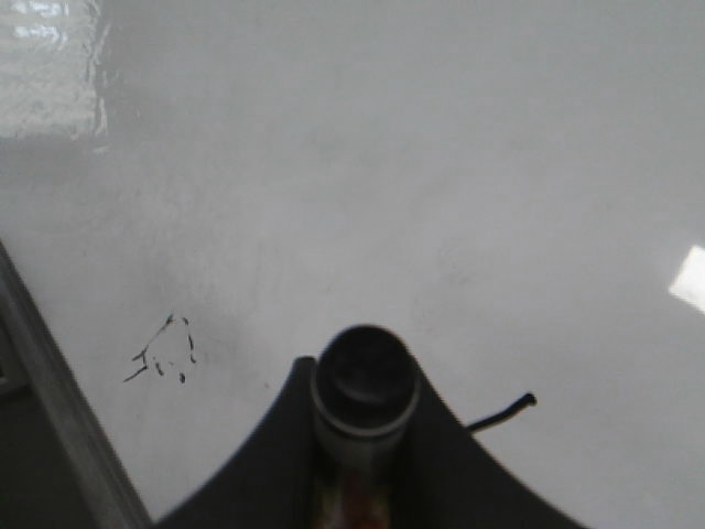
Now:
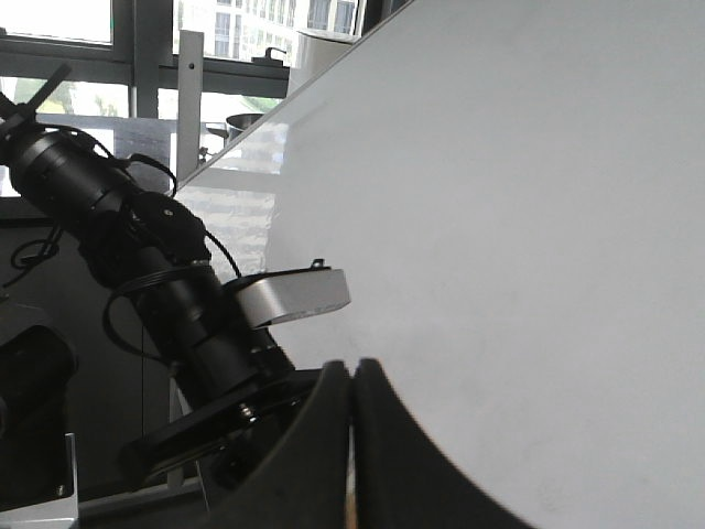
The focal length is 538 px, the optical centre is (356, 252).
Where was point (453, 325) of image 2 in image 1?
[289, 49]
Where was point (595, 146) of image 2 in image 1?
out of view
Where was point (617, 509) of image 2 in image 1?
[561, 254]
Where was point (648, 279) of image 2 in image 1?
out of view
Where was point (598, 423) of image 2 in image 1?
[522, 137]
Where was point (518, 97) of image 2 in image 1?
out of view
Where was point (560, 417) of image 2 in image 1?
[461, 141]
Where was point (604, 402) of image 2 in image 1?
[528, 106]
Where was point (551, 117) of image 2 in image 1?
out of view
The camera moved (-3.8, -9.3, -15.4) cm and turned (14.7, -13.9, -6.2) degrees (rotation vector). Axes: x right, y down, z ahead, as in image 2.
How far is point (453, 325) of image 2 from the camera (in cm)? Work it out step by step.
Match in image 1: (289, 49)
Lens distortion: small
Corrected for the turn = (289, 49) rotated by (-14.7, 13.9, 6.2) degrees = (435, 197)
Disparity in y = 197 - 325 = -128 px
Pixels from centre = 197 - 252 = -55 px
Depth = (focal length × move down - pixels from centre × move ahead) / disparity = (538 × (-9.3) - (-55) × (-15.4)) / (-128) = (-5003.4 - 847) / (-128) = -5850.4 / (-128) = 45.7 cm
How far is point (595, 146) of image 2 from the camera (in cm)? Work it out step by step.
Match in image 1: out of view, so can't triangulate
Estimated depth ≈ 50.1 cm
